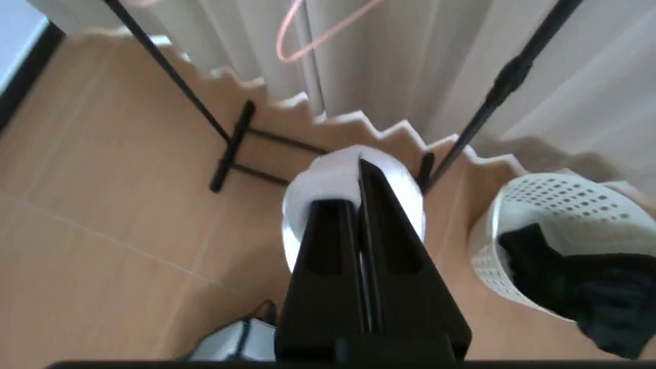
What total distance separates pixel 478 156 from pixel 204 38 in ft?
3.757

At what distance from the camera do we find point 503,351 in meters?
1.103

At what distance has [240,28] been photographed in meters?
1.076

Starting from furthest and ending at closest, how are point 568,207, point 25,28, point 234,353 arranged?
point 25,28 → point 568,207 → point 234,353

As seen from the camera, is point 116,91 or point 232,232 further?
point 116,91

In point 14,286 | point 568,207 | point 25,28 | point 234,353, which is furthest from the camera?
point 25,28

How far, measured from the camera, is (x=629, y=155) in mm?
982

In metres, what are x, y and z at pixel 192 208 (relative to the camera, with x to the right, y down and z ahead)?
(-0.543, 0.094, 1.324)

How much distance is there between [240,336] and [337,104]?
0.847m

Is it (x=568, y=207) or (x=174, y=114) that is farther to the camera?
(x=174, y=114)

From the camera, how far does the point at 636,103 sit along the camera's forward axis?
0.776m

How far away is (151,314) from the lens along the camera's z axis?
3.912ft

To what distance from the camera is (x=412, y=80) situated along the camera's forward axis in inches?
41.83

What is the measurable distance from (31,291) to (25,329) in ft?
0.434

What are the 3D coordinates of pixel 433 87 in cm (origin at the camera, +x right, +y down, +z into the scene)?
(31.8, -29.8, 102.1)

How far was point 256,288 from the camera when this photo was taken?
1.208 meters

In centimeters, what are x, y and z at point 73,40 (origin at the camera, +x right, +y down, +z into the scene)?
(-129.4, -73.1, 166.7)

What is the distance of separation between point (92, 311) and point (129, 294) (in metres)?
0.142

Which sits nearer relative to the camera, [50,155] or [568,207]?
[568,207]

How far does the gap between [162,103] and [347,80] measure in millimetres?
901

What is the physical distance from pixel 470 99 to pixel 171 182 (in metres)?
1.160

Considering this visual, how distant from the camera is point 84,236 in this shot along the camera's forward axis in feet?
4.283

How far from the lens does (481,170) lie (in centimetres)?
128.4
